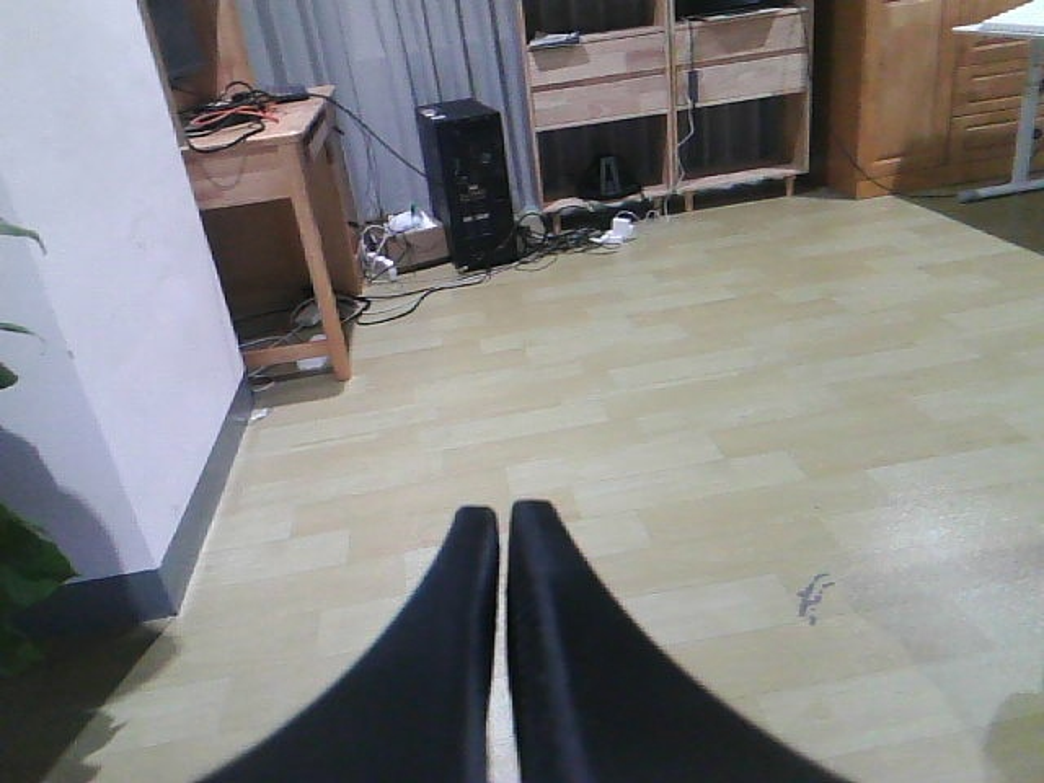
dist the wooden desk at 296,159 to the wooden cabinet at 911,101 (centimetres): 250.9
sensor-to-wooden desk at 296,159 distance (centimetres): 215.3
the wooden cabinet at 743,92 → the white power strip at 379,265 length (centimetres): 165.1
